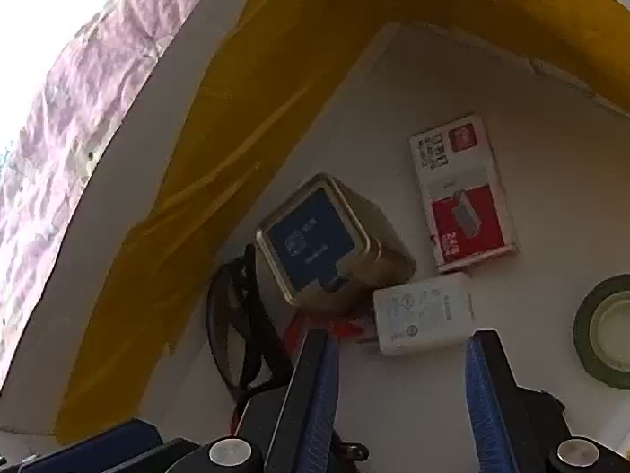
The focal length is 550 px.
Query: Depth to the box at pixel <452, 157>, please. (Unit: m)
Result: Approx. 0.261 metres.
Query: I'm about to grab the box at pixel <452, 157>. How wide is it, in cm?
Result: Approx. 3.7 centimetres.
